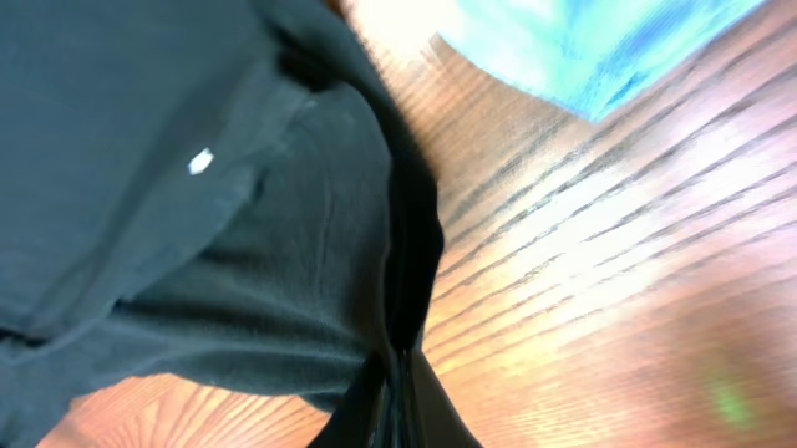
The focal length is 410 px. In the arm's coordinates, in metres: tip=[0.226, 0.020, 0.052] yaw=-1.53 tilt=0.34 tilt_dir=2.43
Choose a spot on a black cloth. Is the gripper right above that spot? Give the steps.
Black cloth: at (233, 274)
Going straight down, the gripper lands at: (438, 210)
Offset right in the image ~ -0.091 m
Offset up in the image ~ -0.049 m
Image right, in the arm's axes = (cos(yaw), sin(yaw)) = (cos(-1.53), sin(-1.53)) = (0.041, -0.999)
Image up, in the arm's axes = (-sin(yaw), cos(yaw)) = (0.999, 0.041)
Move = offset right * image right + offset up * image up = -0.091 * (0.041, -0.999) + (-0.049) * (0.999, 0.041) = (-0.053, 0.089) m
Goal = tip + move = (0.226, 0.020) + (-0.053, 0.089) = (0.173, 0.109) m
Length of the move = sqrt((-0.053)**2 + 0.089**2) = 0.104 m
Lined up (within 0.02 m)? 0.104 >= 0.02, so no
